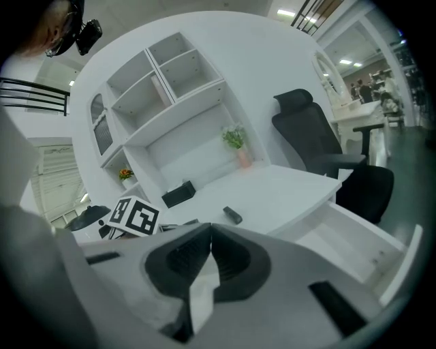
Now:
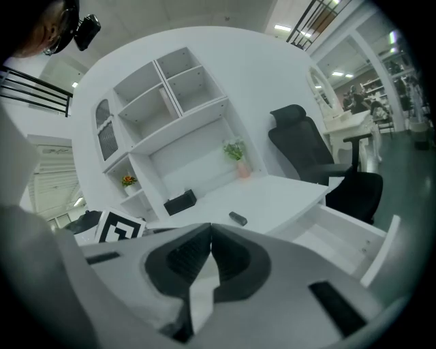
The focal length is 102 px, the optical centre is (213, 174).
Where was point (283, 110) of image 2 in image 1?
[288, 94]
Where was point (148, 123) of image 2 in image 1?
[143, 114]
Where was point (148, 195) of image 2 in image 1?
[145, 188]
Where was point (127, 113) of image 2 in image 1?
[120, 105]
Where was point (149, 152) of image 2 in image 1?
[145, 143]
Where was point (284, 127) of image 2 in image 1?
[289, 113]
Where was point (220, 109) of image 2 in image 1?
[217, 93]
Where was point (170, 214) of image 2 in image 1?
[169, 206]
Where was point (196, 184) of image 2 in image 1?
[195, 175]
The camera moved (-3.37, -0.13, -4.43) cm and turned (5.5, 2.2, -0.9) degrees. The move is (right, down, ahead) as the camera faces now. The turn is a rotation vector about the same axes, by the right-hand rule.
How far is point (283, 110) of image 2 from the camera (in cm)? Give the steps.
Same point in image 1: (288, 94)
Lens distortion: too large to triangulate
Depth by eye ≈ 68.6 cm
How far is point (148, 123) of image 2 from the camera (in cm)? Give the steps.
Same point in image 1: (143, 114)
Lens distortion: too large to triangulate
Depth by eye ≈ 74.5 cm
